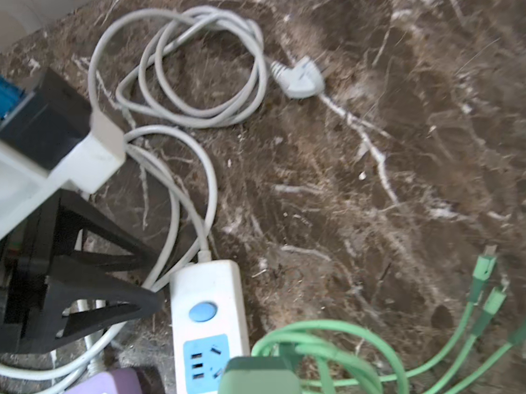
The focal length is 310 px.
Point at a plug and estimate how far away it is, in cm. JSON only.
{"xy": [300, 79], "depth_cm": 28.2}
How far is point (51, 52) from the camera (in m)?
0.379
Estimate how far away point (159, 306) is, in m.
0.230
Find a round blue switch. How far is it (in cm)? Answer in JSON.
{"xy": [203, 310], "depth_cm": 22.8}
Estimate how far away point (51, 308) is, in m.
0.179
